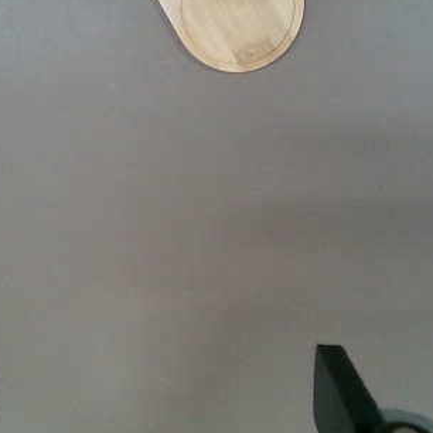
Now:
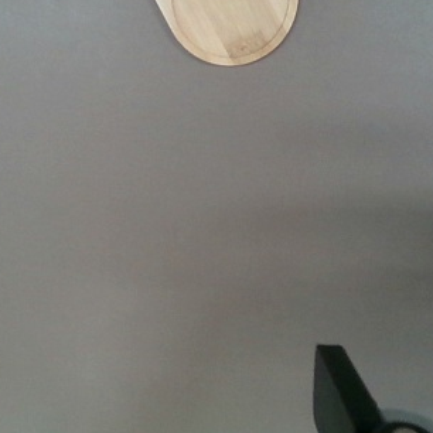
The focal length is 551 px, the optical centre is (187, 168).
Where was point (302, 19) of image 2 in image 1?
[308, 24]
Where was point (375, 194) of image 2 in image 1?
[385, 194]
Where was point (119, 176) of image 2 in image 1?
[133, 183]
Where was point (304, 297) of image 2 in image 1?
[319, 298]
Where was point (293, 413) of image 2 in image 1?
[311, 415]
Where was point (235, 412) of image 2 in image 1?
[253, 415]
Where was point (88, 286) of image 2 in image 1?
[104, 294]
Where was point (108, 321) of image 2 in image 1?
[125, 328]
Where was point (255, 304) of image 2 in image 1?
[270, 307]
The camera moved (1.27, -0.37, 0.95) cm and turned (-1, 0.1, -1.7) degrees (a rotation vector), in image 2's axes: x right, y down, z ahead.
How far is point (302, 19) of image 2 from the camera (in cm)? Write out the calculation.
Same point in image 1: (308, 24)
Lens distortion: small
Corrected for the turn = (308, 24) rotated by (1, -0.1, 1.7) degrees = (312, 17)
Disparity in x = 312 - 302 = 10 px
Pixels from centre = 312 - 187 = 125 px
Depth = (focal length × move right - pixels from centre × move ahead) / disparity = (551 × 1.27 - 125 × 0.95) / 10 = (699.77 - 118.75) / 10 = 581.02 / 10 = 58.1 cm
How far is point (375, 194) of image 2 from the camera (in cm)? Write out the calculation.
Same point in image 1: (385, 194)
Lens distortion: small
Corrected for the turn = (385, 194) rotated by (1, -0.1, 1.7) degrees = (383, 190)
Disparity in x = 383 - 375 = 8 px, too small to triangulate
Depth by eye ≈ 61.2 cm
